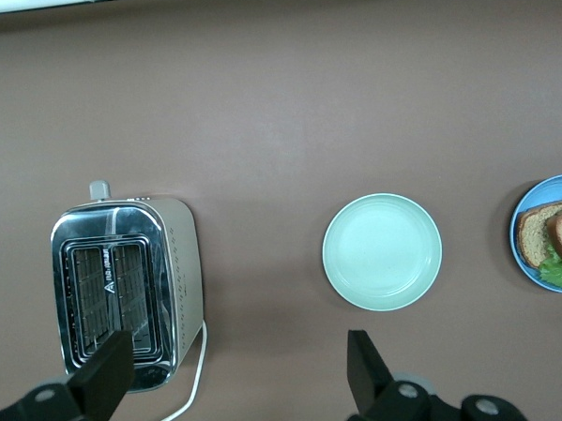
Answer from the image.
I want to know how far the toaster is from the camera.
a) 77.3 cm
b) 47.9 cm
b)
Relative to my fingertips, how far to the side is the toaster?
a) left by 17.1 cm
b) right by 17.1 cm
a)
